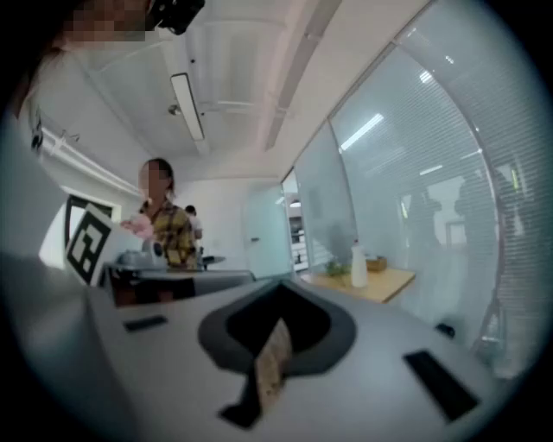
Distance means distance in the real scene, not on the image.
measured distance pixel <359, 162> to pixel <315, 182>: 0.731 m
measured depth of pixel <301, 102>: 1.666 m
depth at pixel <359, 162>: 1.003 m
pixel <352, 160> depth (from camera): 1.071 m
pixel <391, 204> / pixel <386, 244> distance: 0.313 m
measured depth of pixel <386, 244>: 0.825 m
